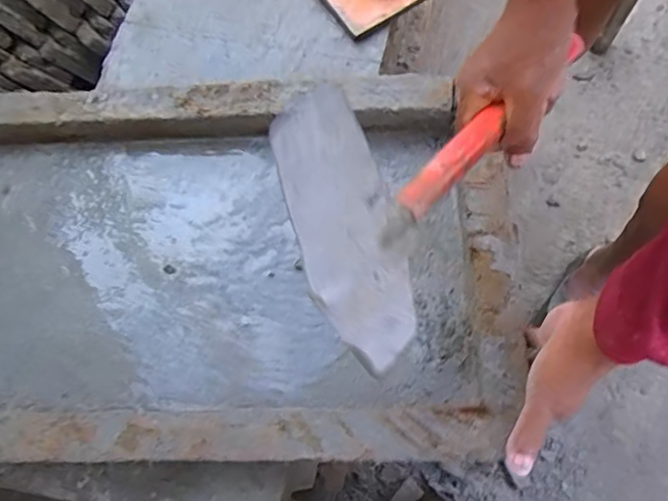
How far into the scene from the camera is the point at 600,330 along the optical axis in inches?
16.83

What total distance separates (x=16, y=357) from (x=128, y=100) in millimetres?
302

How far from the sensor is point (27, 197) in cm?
67.1

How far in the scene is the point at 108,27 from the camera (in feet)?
2.969

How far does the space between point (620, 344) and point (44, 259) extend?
1.926 feet

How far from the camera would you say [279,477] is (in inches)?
22.49

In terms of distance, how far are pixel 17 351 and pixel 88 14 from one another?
54.8cm

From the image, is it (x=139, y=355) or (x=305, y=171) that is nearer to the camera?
(x=305, y=171)

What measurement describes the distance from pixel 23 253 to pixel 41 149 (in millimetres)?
130

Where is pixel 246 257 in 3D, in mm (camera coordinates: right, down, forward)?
(-95, 8, 628)

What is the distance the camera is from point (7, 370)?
604mm

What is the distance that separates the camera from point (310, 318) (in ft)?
1.966

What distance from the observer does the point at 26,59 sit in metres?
0.885

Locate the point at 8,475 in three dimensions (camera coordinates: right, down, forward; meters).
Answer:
(-0.328, 0.228, 0.584)

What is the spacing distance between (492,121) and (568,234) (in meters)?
0.707

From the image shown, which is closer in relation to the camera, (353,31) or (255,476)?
(255,476)

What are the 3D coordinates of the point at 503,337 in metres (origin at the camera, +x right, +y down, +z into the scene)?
(0.163, 0.083, 0.538)

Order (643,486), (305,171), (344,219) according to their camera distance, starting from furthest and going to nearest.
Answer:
(643,486), (344,219), (305,171)

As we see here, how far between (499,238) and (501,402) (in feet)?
0.529

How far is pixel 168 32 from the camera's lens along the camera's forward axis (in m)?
0.757

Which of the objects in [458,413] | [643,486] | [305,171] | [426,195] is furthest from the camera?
[643,486]

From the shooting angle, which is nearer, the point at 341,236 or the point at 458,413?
the point at 341,236

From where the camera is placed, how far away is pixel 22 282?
63.7 centimetres
